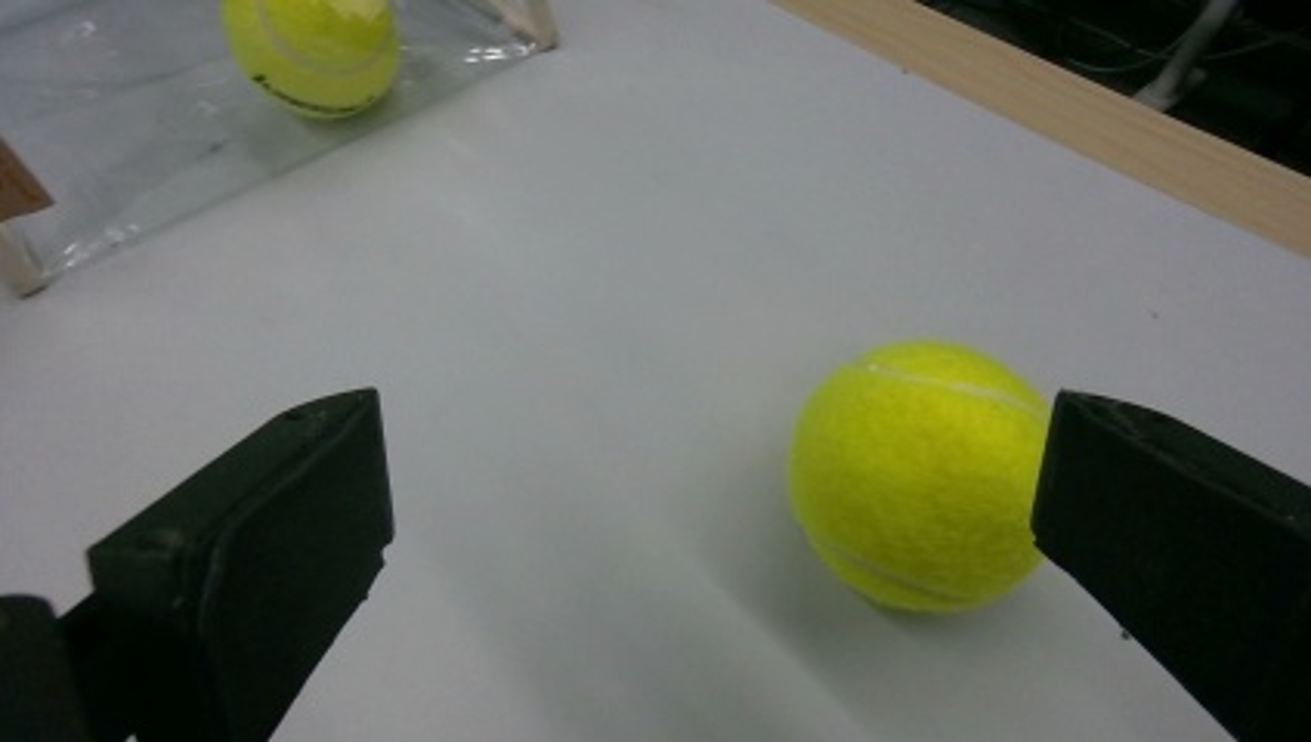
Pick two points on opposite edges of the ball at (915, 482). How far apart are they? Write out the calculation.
Real size: about 6.3 cm
Edge pixels: (909, 609), (923, 340)
Apparent size = sqrt((923 - 909)^2 + (609 - 340)^2) = 269 px
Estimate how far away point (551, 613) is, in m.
0.186
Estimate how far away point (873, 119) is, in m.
0.308
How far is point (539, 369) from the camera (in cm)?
23.1
